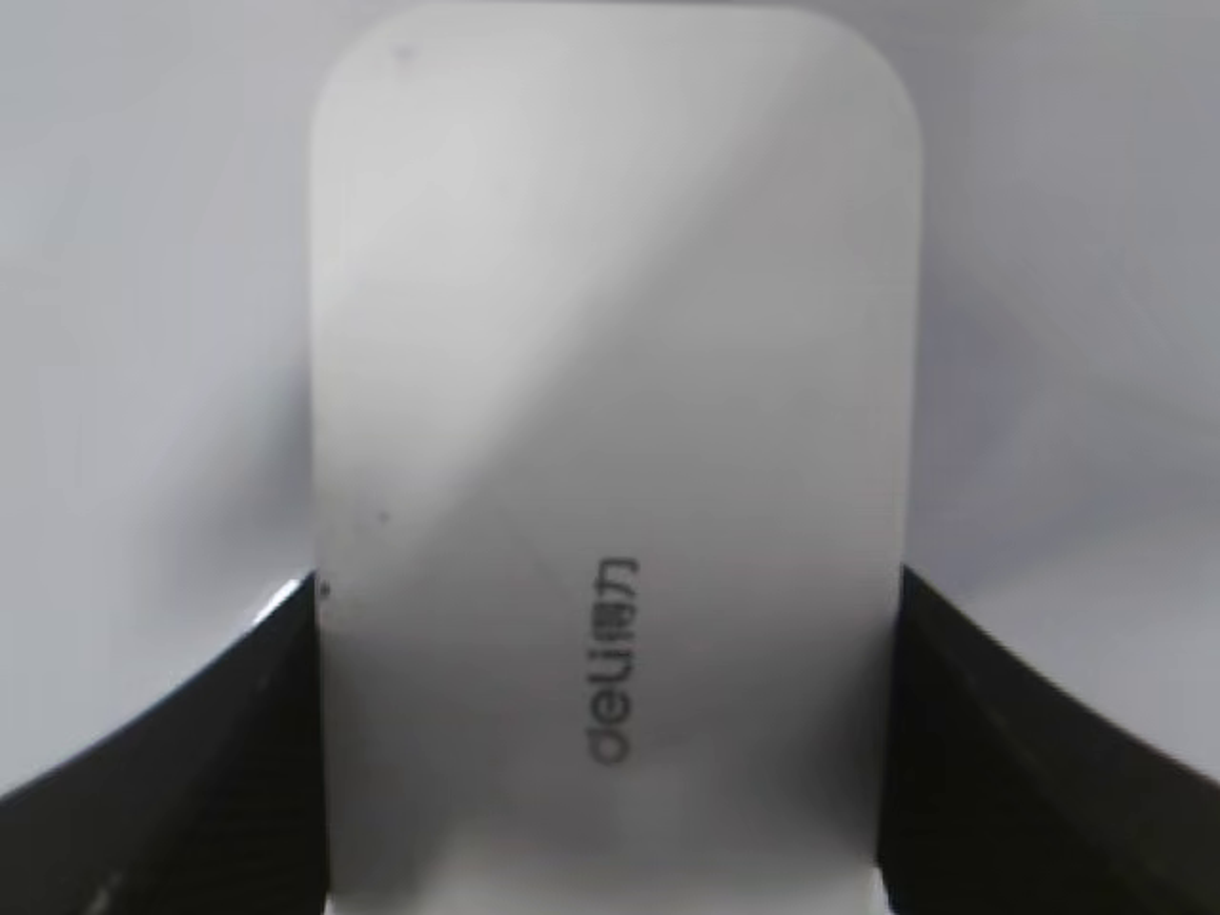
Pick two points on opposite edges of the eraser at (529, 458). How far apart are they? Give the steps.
True size ≈ 6.1 cm
Edge pixels: (313, 458), (908, 458)
Size in pixels = 908 − 313 = 595 px
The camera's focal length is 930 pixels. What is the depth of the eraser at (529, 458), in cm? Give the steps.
Depth = focal length × true size / size in pixels = 930 × 6.1 / 595 = 9.5 cm
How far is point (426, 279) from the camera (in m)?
0.09
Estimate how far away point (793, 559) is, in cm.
9.6
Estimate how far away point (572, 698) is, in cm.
9.7
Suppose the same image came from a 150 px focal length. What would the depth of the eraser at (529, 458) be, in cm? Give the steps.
Depth = focal length × true size / size in pixels = 150 × 6.1 / 595 = 1.5 cm
